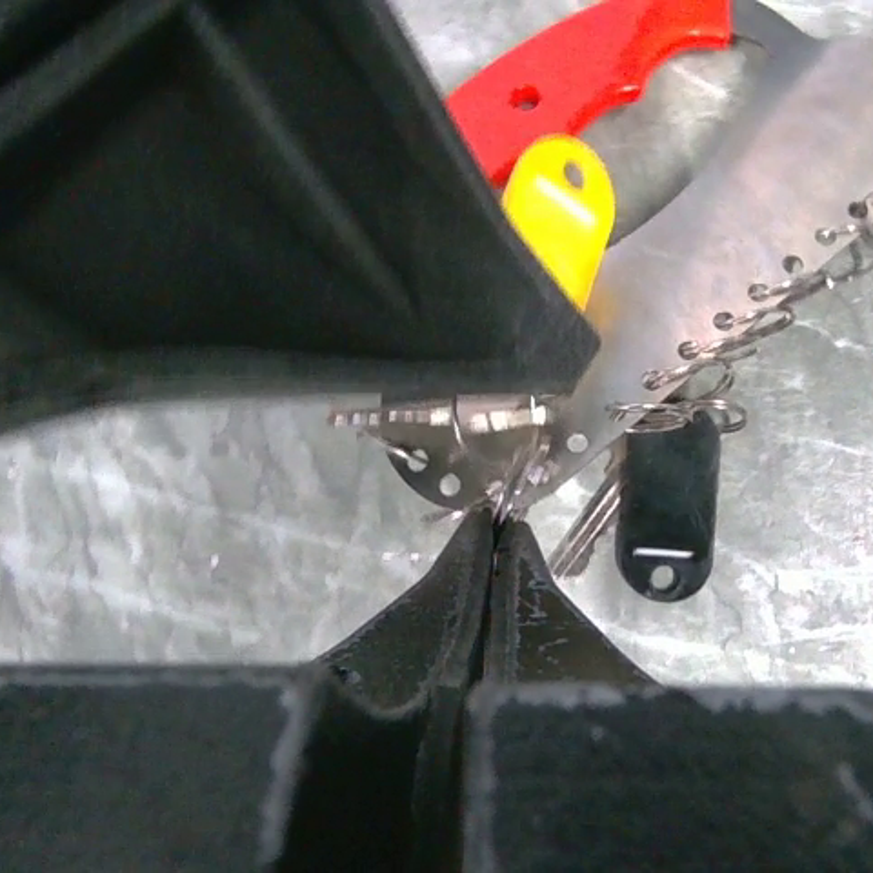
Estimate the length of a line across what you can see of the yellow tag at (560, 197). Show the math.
Physical size ≈ 2.4 cm
Edges: (526, 151), (603, 255)
Size in the image = sqrt((603 - 526)^2 + (255 - 151)^2) = 129 px
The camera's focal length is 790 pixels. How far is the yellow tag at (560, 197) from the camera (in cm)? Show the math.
Depth = focal length * physical size / size in the image = 790 * 2.4 / 129 = 14.7 cm
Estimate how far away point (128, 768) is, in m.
0.032
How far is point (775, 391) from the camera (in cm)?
18.9
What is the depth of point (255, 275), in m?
0.102
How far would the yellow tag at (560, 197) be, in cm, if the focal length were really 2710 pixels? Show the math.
Depth = focal length * physical size / size in the image = 2710 * 2.4 / 129 = 50.4 cm
